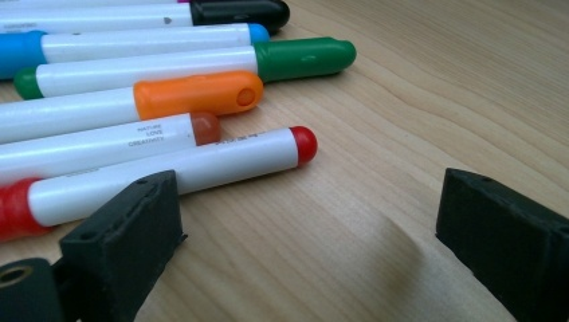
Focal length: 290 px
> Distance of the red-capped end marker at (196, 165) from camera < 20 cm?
yes
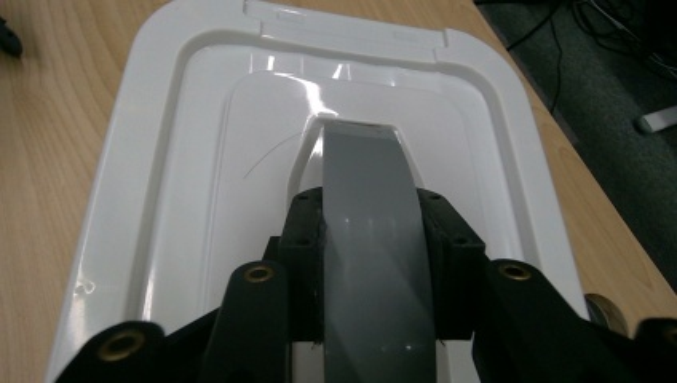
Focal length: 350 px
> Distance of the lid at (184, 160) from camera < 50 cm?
yes
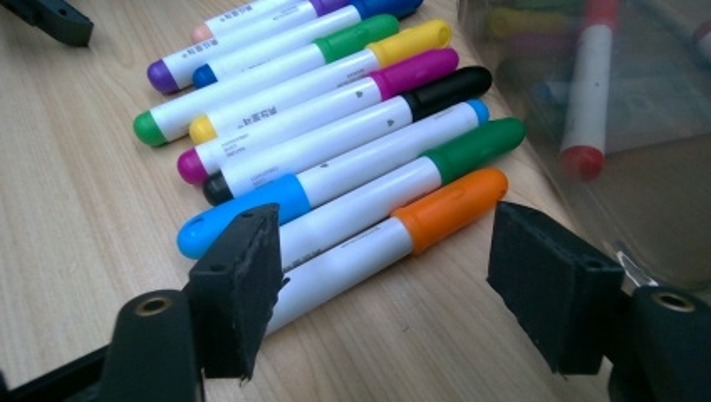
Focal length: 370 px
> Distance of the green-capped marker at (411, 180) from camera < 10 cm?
no
